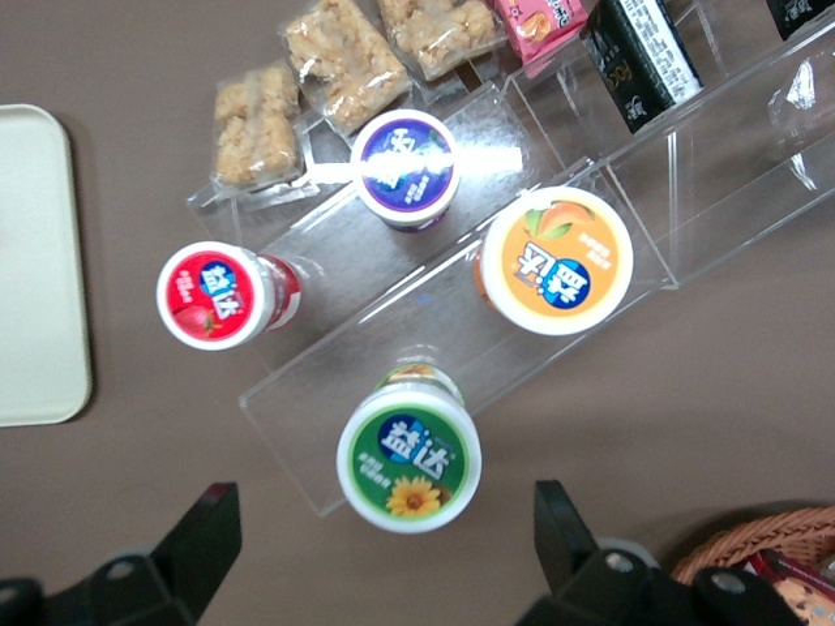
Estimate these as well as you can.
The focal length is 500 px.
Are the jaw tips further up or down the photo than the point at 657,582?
up

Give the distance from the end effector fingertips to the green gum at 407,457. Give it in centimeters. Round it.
3 centimetres

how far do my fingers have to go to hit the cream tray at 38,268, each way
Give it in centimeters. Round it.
32 centimetres to the left, 6 centimetres up and 28 centimetres forward

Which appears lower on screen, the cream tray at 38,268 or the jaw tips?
the jaw tips

